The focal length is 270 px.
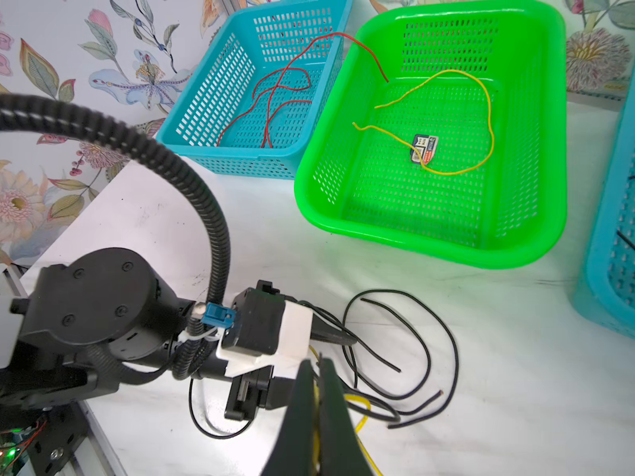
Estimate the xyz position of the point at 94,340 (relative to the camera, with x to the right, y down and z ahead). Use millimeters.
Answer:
(-123, 53, 147)

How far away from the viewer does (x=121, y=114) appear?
23.25 inches

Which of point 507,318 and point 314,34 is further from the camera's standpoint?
point 314,34

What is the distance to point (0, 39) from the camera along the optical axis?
0.416 metres

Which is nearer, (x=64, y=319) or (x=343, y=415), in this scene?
(x=343, y=415)

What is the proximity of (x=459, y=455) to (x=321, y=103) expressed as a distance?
1.317 feet

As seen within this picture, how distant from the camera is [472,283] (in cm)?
31.8

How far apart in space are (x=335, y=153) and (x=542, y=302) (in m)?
0.290

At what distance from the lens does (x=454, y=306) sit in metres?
0.314

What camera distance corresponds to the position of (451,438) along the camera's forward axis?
27.0 cm

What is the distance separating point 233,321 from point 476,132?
16.28 inches

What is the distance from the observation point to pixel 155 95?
62.7cm

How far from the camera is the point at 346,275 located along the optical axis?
360 mm

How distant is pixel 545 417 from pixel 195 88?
62.7 centimetres

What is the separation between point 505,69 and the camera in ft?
1.303

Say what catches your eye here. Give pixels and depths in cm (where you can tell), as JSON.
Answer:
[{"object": "small printed label", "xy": [423, 148], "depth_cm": 39.9}, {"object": "yellow cable", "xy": [492, 141]}]

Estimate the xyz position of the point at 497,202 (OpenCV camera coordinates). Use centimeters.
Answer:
(22.5, -4.2, 33.4)

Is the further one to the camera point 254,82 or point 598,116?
point 254,82
